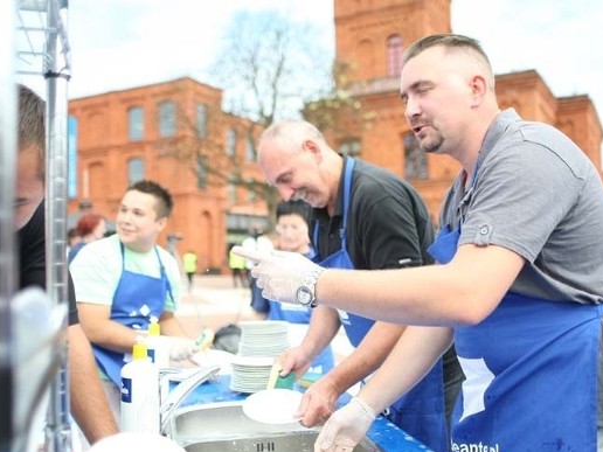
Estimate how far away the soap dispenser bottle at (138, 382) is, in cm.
139.5
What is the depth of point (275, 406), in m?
1.622
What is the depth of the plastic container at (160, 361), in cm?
212.7
